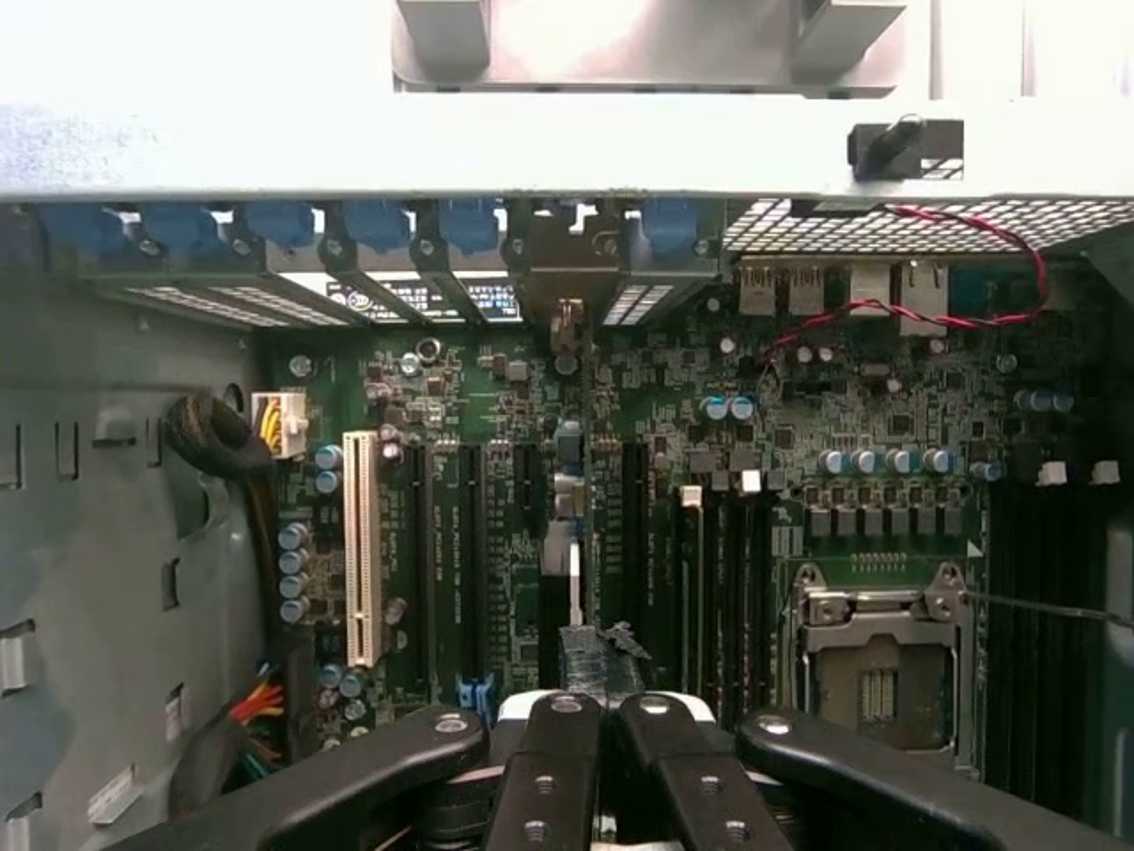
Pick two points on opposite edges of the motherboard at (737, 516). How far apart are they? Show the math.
Actual size ≈ 27.3 cm
Edge pixels: (280, 510), (987, 520)
Apparent size = sqrt((987 - 280)^2 + (520 - 510)^2) = 707 px
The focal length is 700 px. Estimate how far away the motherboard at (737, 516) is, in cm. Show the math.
Distance from the camera = focal length * actual size / apparent size = 700 * 27.3 / 707 = 27.0 cm
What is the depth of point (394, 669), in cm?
26.6
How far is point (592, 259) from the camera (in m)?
0.152
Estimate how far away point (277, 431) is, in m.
0.239
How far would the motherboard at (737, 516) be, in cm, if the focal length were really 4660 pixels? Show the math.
Distance from the camera = focal length * actual size / apparent size = 4660 * 27.3 / 707 = 179.9 cm
